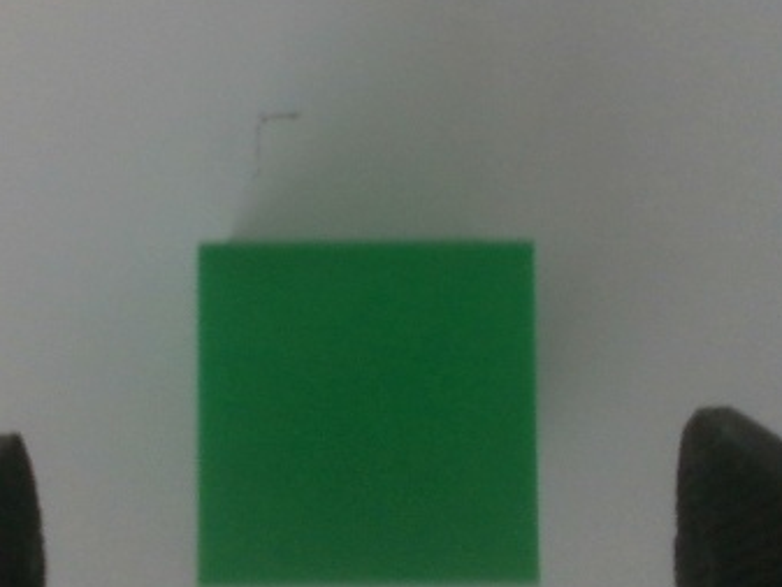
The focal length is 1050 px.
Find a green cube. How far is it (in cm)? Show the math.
Position in the image: (365, 337)
Edge pixels: (364, 245), (368, 584)
Size in the image = sqrt((368 - 364)**2 + (584 - 245)**2) = 339 px
True size ~ 4.7 cm
Depth = focal length * true size / size in the image = 1050 * 4.7 / 339 = 14.6 cm
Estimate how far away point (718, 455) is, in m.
0.105
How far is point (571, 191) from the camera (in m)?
0.199
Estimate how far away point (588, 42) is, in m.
0.200
